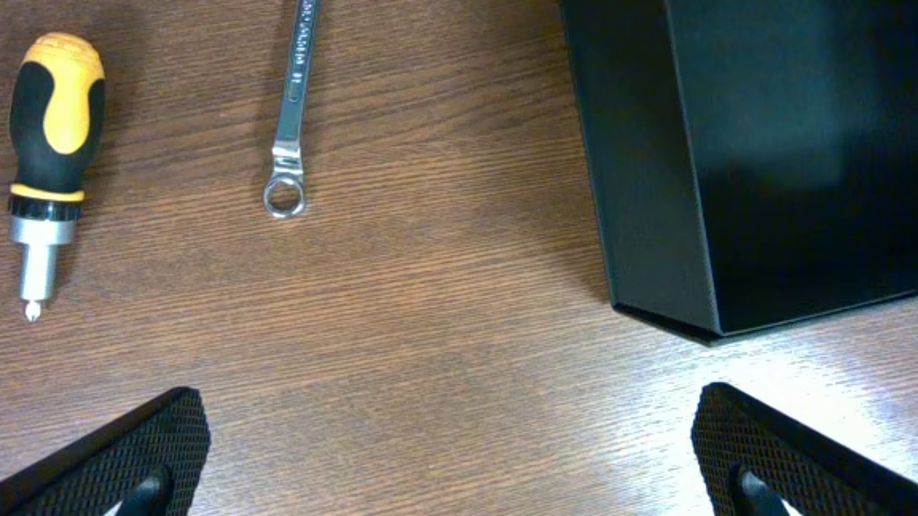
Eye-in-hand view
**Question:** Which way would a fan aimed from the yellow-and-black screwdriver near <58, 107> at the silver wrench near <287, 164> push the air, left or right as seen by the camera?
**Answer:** Right.

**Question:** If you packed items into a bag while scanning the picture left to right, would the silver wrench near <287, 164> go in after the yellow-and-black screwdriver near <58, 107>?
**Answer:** Yes.

